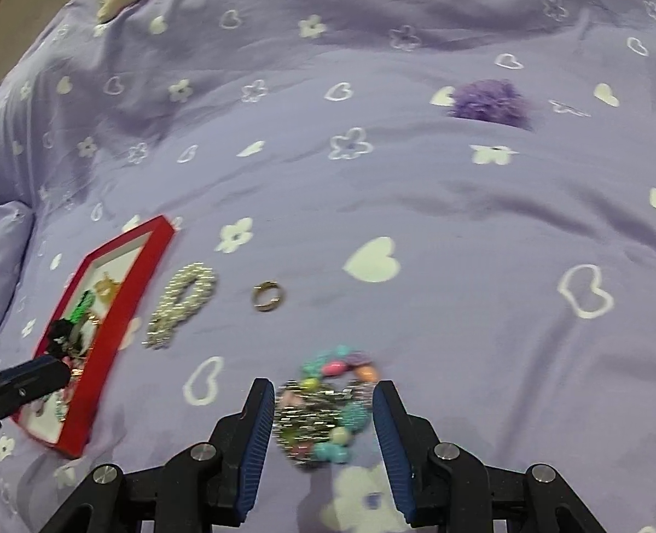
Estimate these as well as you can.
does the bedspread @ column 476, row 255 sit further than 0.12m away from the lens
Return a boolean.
true

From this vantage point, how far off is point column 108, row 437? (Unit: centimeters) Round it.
About 20cm.

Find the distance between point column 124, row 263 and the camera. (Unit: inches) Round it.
Its depth is about 16in.

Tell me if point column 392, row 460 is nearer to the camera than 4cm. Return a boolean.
false

